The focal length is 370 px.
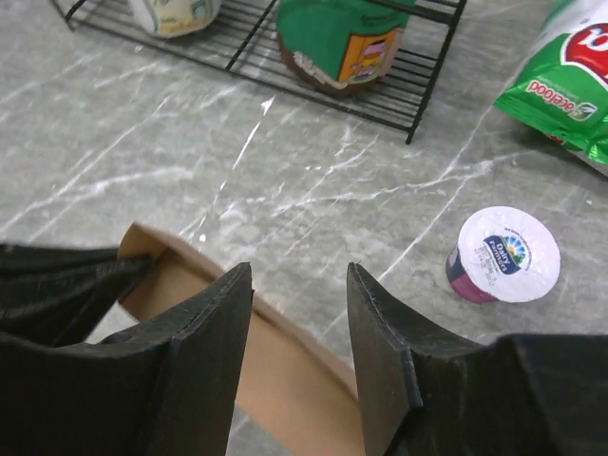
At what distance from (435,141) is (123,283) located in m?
0.313

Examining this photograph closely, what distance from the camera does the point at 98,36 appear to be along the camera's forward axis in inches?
17.51

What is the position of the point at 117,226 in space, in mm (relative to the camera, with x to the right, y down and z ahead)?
(-183, 1, 352)

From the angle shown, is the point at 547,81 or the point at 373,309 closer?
the point at 373,309

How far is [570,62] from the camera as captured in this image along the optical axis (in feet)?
0.977

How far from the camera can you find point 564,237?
0.342 m

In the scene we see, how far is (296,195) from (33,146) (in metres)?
0.283

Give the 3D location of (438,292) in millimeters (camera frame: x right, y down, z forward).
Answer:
(111, 58, 325)

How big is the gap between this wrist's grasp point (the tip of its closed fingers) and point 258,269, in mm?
191

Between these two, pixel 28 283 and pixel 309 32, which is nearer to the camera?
pixel 28 283

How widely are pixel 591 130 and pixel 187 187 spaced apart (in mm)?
367

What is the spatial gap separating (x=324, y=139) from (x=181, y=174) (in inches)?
5.82

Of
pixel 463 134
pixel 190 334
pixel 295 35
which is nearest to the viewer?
pixel 190 334

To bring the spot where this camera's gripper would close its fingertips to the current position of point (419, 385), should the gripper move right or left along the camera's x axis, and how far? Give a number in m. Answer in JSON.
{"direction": "right", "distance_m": 0.019}

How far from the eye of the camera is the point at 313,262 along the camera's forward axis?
33.6 centimetres

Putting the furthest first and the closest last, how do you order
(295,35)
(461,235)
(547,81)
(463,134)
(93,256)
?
(463,134) > (295,35) > (547,81) > (461,235) > (93,256)

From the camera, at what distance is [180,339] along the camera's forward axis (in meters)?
0.074

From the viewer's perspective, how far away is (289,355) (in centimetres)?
22.7

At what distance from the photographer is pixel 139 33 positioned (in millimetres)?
444

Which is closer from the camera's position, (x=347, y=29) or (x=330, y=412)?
(x=330, y=412)

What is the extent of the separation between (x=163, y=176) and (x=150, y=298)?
174 millimetres

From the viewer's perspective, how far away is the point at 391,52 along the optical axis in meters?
0.357

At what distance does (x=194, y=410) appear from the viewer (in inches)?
3.03

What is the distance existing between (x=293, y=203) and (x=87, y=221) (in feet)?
0.645

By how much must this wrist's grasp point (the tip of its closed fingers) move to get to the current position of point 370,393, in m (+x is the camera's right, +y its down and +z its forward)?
(0.019, 0.019, -0.065)

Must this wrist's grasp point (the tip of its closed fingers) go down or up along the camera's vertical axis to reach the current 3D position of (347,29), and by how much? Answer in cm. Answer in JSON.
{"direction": "up", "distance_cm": 18.2}

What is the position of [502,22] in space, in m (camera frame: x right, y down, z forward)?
(0.229, -0.244, 0.444)
